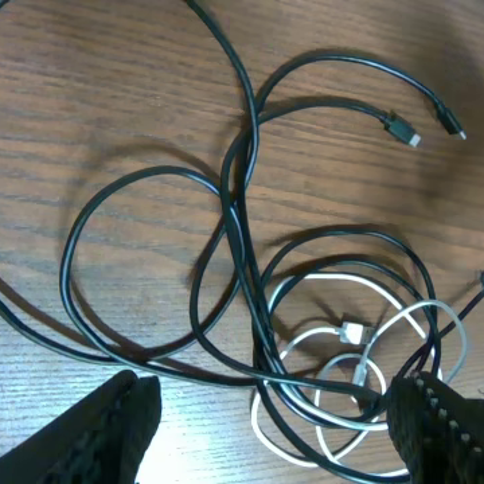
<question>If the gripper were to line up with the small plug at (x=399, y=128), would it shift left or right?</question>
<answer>Right</answer>
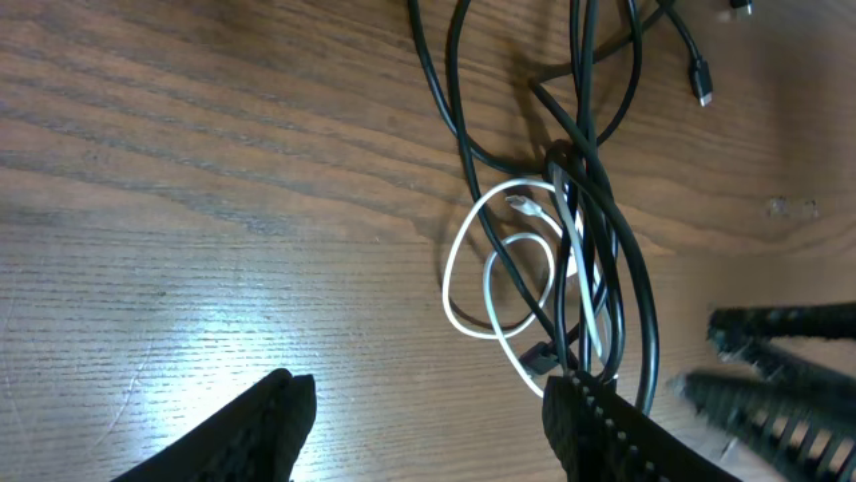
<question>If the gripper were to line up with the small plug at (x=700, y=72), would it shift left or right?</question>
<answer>Right</answer>
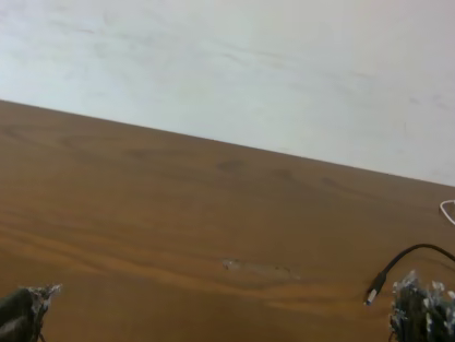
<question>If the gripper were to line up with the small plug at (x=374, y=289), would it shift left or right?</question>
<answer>Right</answer>
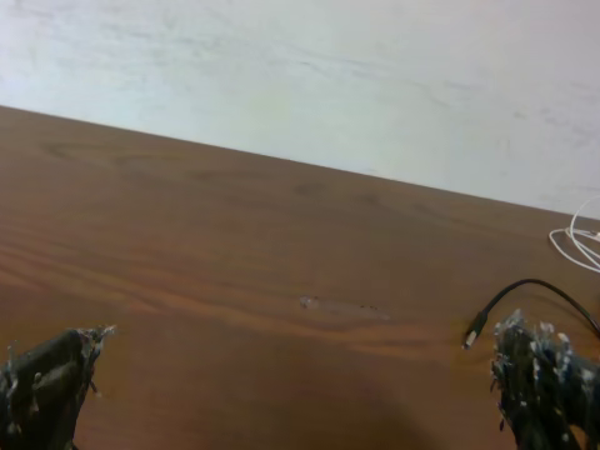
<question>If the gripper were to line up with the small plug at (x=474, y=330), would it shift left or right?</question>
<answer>Right</answer>
